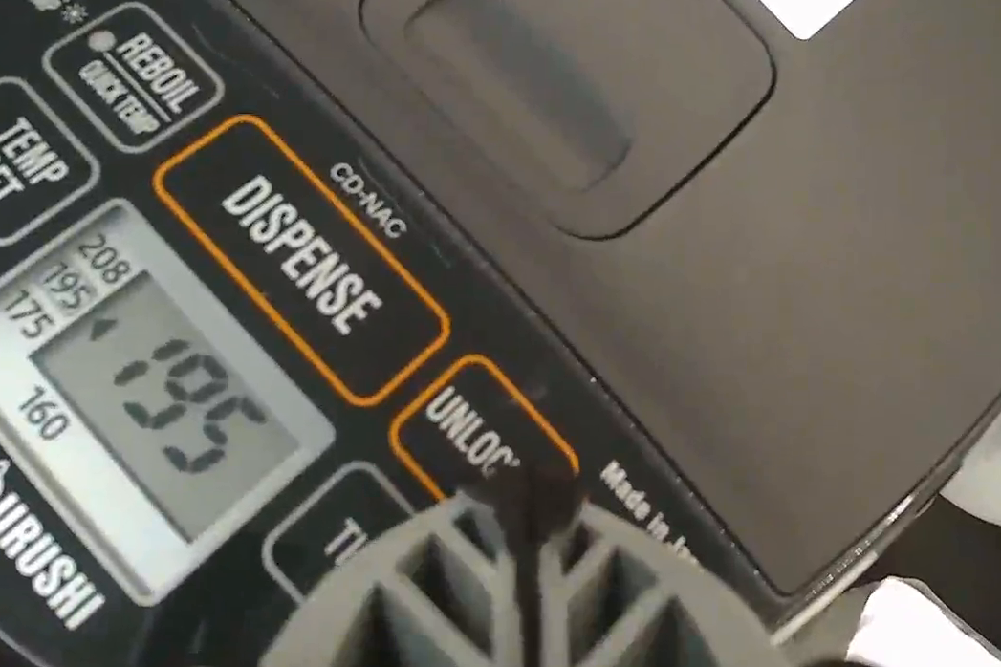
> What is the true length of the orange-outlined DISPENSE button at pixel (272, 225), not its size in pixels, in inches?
Approx. 1.7 in.
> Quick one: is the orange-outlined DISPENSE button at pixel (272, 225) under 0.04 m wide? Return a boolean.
True
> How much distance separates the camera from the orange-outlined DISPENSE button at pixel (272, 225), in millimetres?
Approx. 126 mm.
